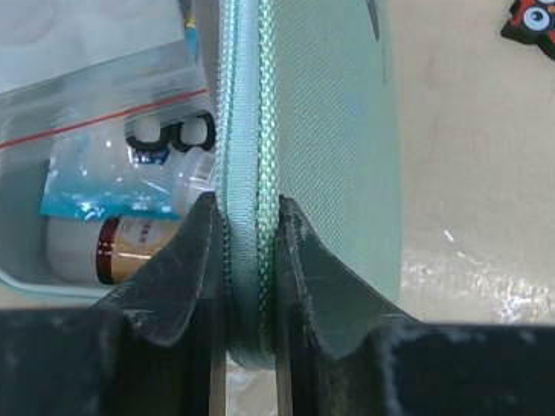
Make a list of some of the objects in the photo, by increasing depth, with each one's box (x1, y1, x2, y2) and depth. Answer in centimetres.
white bottle: [171, 148, 215, 216], 40.1 cm
white bottle: [46, 216, 180, 286], 40.5 cm
blue plastic packet: [41, 120, 180, 219], 40.5 cm

